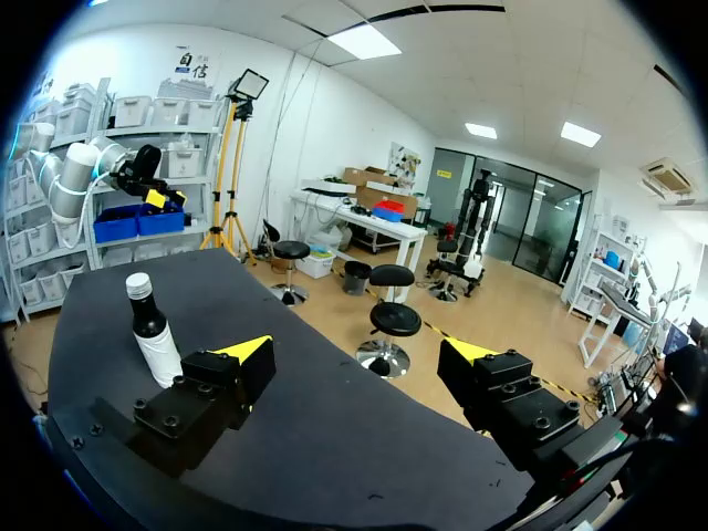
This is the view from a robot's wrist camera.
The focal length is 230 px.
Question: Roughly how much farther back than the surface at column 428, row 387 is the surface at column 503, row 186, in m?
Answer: The offset in depth of the surface at column 503, row 186 relative to the surface at column 428, row 387 is 2.95m.

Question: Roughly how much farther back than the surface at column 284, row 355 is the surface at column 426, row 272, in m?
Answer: The offset in depth of the surface at column 426, row 272 relative to the surface at column 284, row 355 is 2.73m.

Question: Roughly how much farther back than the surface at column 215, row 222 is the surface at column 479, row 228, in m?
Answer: The offset in depth of the surface at column 479, row 228 relative to the surface at column 215, row 222 is 1.16m.

